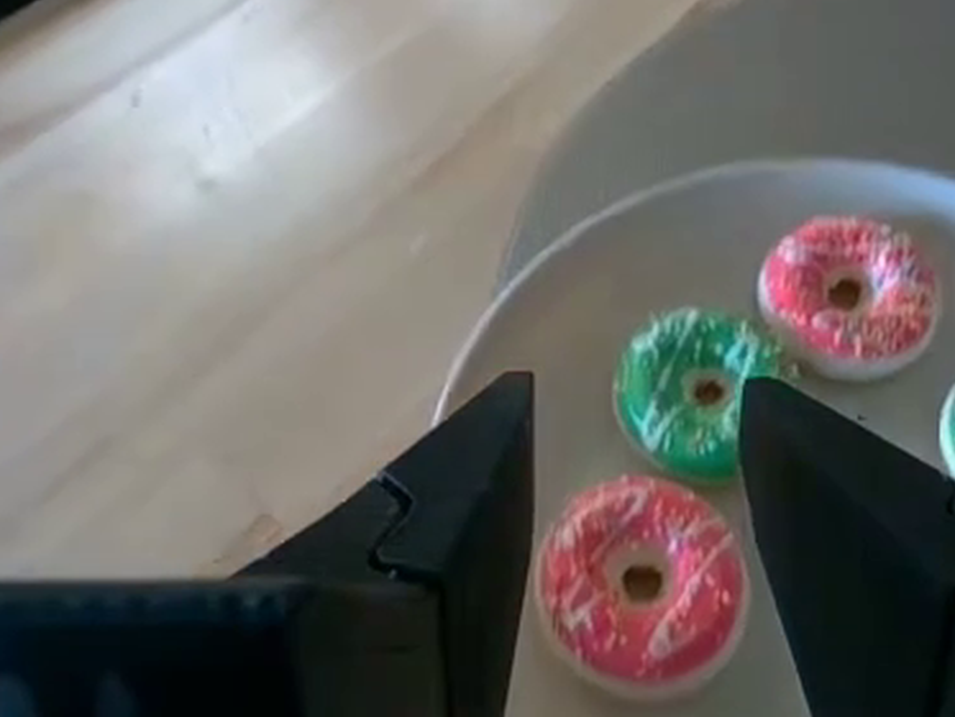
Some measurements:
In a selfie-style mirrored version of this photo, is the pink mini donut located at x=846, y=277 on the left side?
Yes.
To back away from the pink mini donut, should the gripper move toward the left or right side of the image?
Left.
